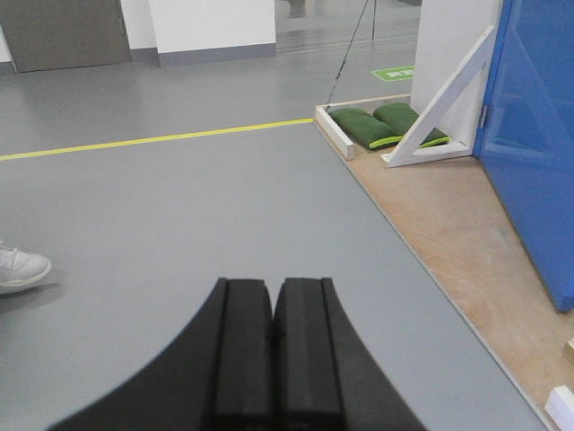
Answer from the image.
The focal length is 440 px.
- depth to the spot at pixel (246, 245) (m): 1.54
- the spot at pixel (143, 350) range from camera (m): 1.19
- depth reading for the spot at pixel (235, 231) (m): 1.62
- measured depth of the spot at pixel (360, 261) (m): 1.44
